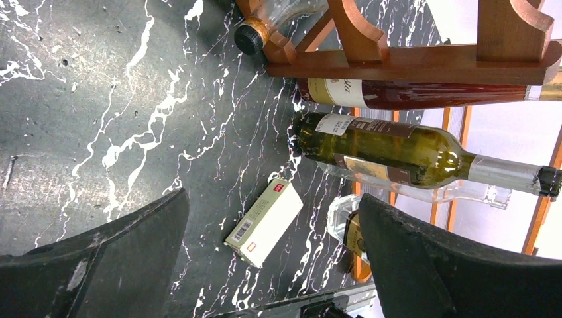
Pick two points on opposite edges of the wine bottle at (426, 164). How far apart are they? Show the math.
True size ≈ 7.0 cm
Opposite edges: (423, 188), (431, 127)
Size in the image = √((431 - 423)² + (188 - 127)²) = 62 px
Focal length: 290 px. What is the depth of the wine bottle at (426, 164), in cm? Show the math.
Distance from the camera = focal length × true size / size in the image = 290 × 7.0 / 62 = 32.7 cm
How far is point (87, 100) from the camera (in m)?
0.232
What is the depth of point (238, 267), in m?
0.406
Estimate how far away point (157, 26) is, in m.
0.258
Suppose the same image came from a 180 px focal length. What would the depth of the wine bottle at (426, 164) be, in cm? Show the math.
Distance from the camera = focal length × true size / size in the image = 180 × 7.0 / 62 = 20.3 cm
